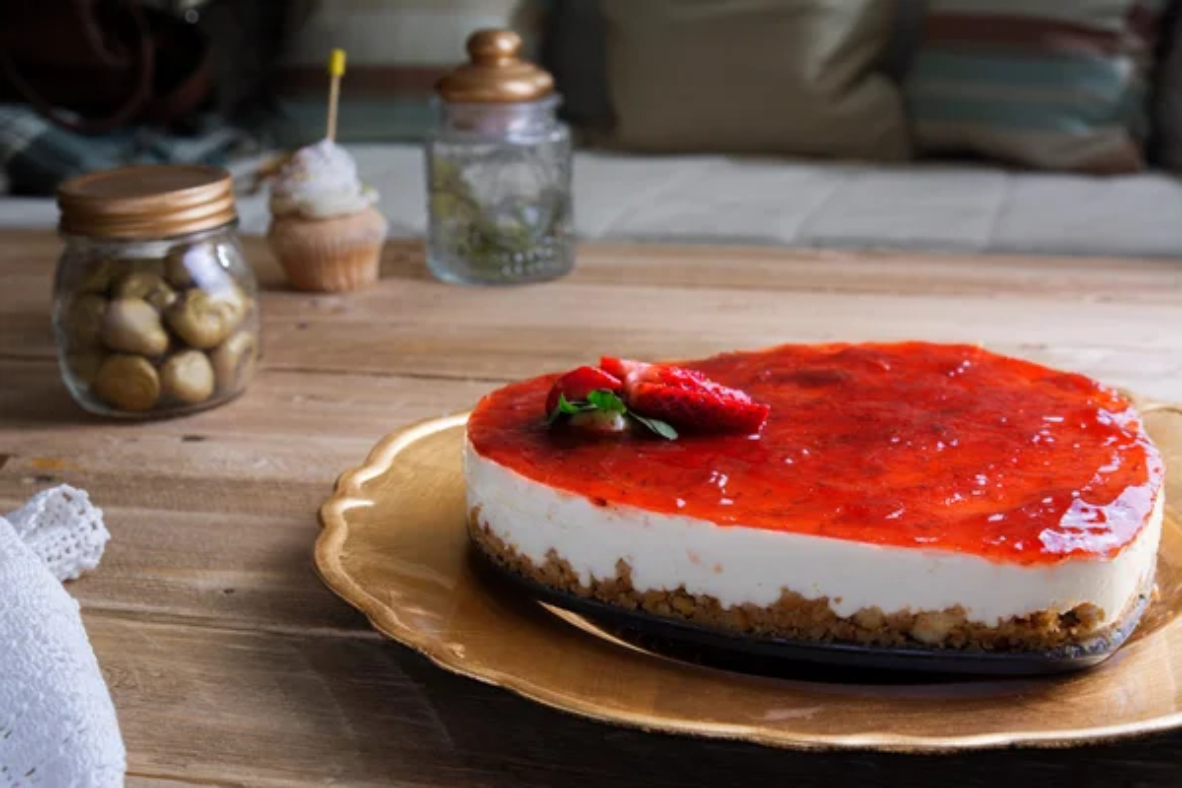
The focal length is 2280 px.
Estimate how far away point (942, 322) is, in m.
1.03
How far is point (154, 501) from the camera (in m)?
0.85
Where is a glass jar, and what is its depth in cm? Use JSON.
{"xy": [499, 172], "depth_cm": 112.3}
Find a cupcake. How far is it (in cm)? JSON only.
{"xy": [326, 221], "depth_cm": 109.2}
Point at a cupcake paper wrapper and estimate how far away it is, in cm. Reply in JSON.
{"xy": [329, 251], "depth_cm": 109.6}
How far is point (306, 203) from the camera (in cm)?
109.9
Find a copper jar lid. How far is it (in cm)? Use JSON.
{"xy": [146, 201], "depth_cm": 89.3}
